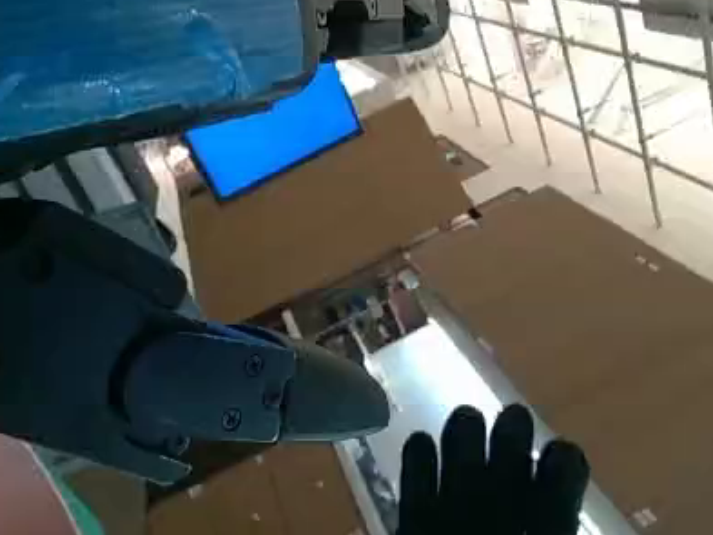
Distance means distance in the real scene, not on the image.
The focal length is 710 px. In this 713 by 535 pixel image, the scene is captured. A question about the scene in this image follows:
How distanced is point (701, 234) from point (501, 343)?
131.0 centimetres

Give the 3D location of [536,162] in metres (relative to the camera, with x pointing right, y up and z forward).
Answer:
(1.188, 0.702, 4.760)

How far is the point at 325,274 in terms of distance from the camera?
167.05 inches

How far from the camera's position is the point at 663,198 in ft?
12.36

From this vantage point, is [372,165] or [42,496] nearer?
[42,496]

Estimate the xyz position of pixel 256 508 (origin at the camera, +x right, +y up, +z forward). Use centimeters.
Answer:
(-37.6, -90.3, 269.2)

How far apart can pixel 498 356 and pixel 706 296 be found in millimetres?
818

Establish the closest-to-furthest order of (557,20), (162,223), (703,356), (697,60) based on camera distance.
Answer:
(162,223) < (703,356) < (697,60) < (557,20)

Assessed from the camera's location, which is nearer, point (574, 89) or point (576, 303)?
point (576, 303)

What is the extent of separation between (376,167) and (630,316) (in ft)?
6.57

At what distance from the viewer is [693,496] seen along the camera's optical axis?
2121mm

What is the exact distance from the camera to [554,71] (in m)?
4.34

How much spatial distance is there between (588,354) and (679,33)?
5.073 ft

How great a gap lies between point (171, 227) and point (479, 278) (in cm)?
216.9

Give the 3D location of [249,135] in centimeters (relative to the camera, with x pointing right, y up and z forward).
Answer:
(-22.2, 27.5, 145.9)

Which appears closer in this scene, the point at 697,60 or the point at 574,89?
the point at 697,60

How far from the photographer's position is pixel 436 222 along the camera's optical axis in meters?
4.38

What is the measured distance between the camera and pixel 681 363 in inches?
100.43

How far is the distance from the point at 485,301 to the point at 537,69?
196.4cm

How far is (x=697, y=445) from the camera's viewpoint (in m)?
2.25

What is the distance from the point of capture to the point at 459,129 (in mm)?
5452

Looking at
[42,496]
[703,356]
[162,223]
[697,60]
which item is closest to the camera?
[42,496]

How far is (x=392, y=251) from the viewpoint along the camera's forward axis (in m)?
4.31
